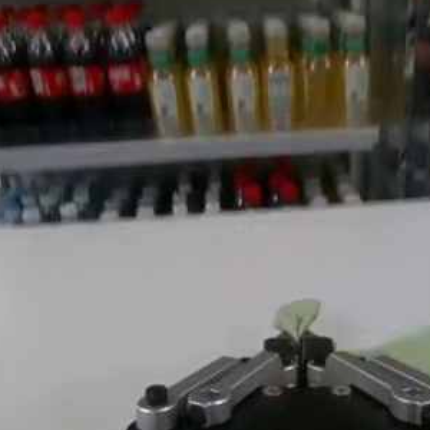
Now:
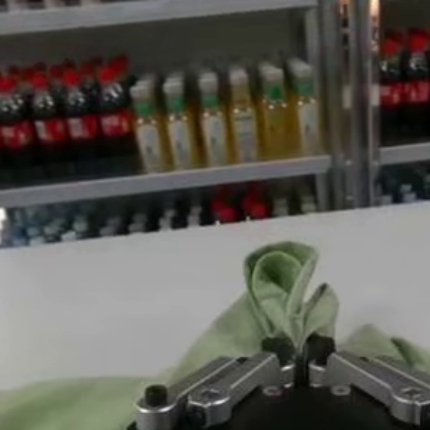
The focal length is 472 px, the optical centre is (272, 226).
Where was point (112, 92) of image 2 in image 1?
[123, 39]
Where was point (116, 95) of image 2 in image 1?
[128, 43]
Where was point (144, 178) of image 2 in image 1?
[157, 145]
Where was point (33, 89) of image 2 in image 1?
[28, 31]
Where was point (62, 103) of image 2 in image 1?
[63, 51]
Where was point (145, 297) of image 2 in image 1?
[163, 330]
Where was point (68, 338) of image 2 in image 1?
[37, 405]
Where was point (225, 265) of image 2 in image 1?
[282, 280]
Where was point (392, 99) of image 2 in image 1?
out of view
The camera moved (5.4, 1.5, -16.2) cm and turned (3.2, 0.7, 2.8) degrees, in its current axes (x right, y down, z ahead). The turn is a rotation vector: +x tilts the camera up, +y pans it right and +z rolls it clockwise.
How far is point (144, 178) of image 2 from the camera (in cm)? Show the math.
Same point in image 1: (157, 145)
Lens distortion: small
Corrected for the turn = (157, 145) rotated by (-3.2, -0.7, -2.8) degrees = (149, 177)
Shift in x = 149 - 144 = 5 px, too small to triangulate
Depth by eye ~ 106.0 cm
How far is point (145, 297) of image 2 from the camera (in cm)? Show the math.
Same point in image 1: (163, 330)
Lens distortion: small
Corrected for the turn = (163, 330) rotated by (-3.2, -0.7, -2.8) degrees = (161, 364)
Shift in y = 364 - 297 = 67 px
Pixels from centre = 364 - 226 = 138 px
Depth = (focal length * move down - pixels from centre * move ahead) / shift = (472 * 1.5 - 138 * (-16.2)) / 67 = (708 - (-2235.6)) / 67 = 2943.6 / 67 = 43.9 cm
